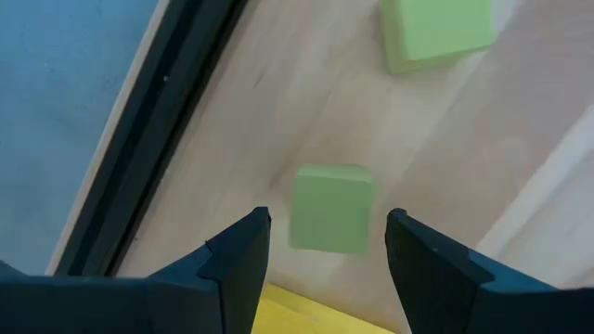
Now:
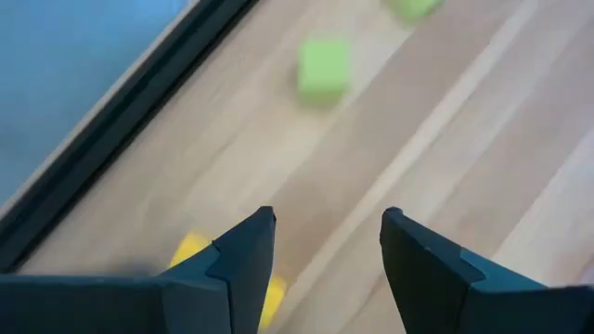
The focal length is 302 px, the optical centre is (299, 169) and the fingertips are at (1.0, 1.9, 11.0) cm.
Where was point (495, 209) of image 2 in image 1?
out of view
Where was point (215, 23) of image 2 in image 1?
out of view
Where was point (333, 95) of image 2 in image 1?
[452, 57]
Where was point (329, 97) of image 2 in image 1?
[444, 60]
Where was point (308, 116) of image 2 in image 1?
[415, 86]
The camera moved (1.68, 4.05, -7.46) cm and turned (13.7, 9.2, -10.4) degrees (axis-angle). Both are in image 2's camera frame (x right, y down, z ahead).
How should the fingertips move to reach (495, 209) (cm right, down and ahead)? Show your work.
In image 1: out of view, so can't triangulate
Depth ≈ 20.5 cm
Right of the camera ≈ 13.5 cm
Down from the camera ≈ 2.7 cm
Offset = (right, down, depth) - fingertips = (13.5, 2.7, 20.5) - (1.0, 1.9, 11.0) = (12.5, 0.8, 9.5) cm
Would closing now pinch that exact spot? no
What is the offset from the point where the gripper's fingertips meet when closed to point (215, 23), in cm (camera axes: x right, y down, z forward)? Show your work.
In image 1: out of view, so can't triangulate
Depth ≈ 20.6 cm
Right of the camera ≈ -5.8 cm
Down from the camera ≈ -10.1 cm
Offset = (right, down, depth) - fingertips = (-5.8, -10.1, 20.6) - (1.0, 1.9, 11.0) = (-6.8, -12.0, 9.6) cm
Would closing now pinch that exact spot? no
